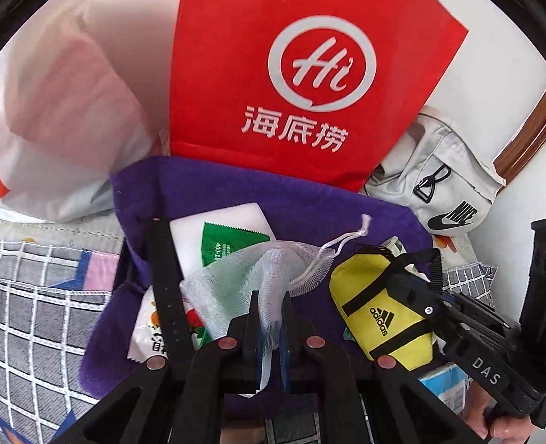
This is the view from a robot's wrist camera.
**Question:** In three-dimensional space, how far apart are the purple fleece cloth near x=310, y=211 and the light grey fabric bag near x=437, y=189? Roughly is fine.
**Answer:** Approx. 19 cm.

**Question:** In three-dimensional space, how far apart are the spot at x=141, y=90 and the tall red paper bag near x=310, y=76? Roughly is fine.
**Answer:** Approx. 17 cm.

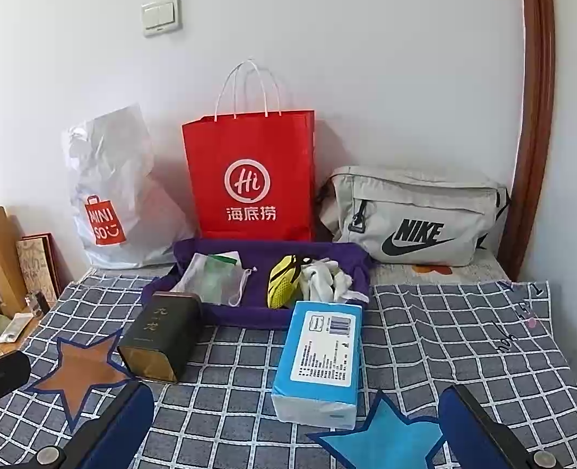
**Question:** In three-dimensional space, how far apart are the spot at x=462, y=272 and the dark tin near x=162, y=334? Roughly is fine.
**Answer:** Approx. 55 cm.

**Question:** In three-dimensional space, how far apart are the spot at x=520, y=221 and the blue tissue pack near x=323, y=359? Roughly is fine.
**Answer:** Approx. 63 cm.

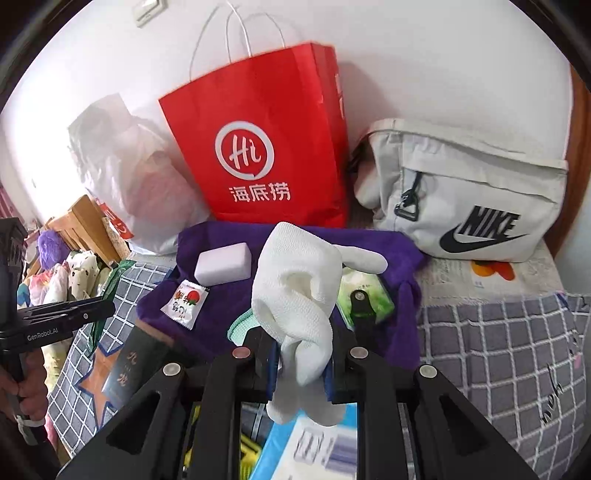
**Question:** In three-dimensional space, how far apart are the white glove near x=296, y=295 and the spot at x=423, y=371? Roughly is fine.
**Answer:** Approx. 6 cm.

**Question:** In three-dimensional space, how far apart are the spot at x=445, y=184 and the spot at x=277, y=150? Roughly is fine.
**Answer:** Approx. 20 cm.

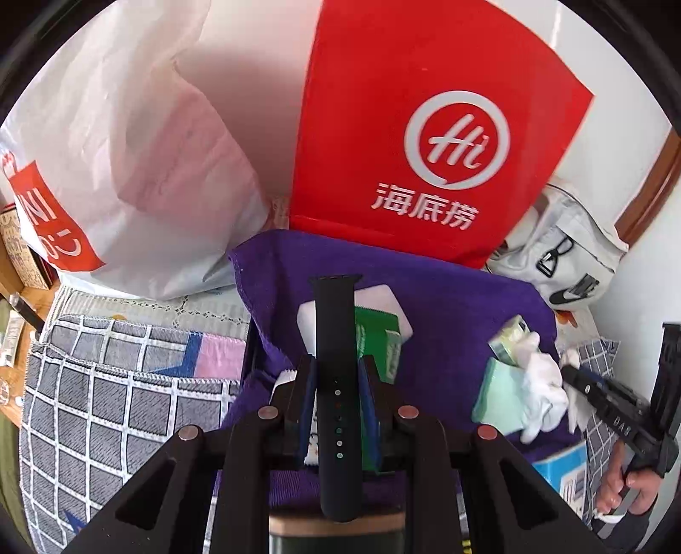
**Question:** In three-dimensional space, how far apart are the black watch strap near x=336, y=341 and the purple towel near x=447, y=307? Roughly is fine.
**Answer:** Approx. 17 cm.

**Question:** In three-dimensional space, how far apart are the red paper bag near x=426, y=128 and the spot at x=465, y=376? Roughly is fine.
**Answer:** Approx. 21 cm.

